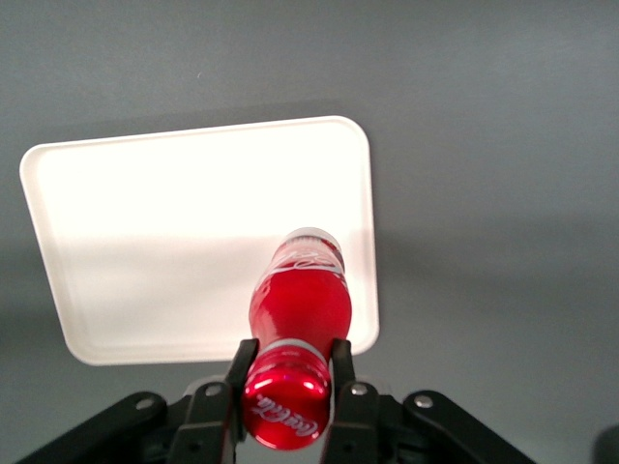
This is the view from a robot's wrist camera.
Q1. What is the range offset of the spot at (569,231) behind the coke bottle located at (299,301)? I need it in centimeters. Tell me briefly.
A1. Depth difference is 24.7 cm.

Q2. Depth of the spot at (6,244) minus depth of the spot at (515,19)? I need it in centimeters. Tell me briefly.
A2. Depth difference is 7.1 cm.

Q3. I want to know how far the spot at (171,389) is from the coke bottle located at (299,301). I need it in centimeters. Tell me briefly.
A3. Just about 39.4 cm.

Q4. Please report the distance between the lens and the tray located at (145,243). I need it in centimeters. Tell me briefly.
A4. Its depth is about 42.2 cm.

